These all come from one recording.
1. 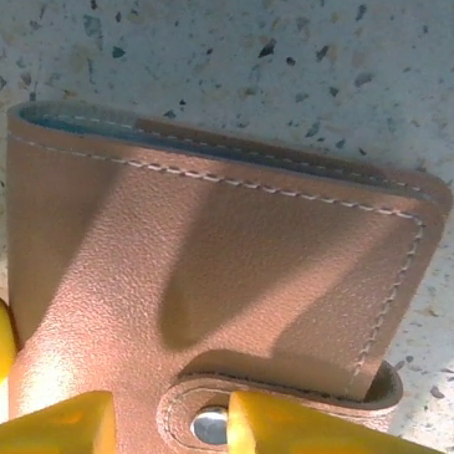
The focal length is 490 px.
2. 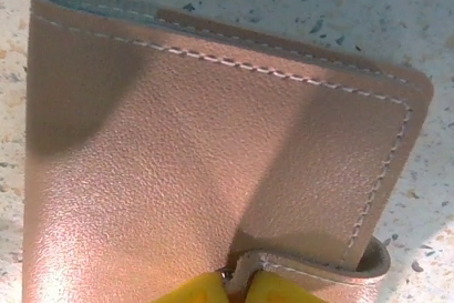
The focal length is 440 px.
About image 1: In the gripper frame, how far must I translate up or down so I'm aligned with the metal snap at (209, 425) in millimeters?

It's 4 millimeters down.

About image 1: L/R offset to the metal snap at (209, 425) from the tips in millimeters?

About 7 millimeters to the right.

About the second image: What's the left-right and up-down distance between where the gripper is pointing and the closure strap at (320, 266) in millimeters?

17 millimeters to the right and 8 millimeters up, then it's aligned.

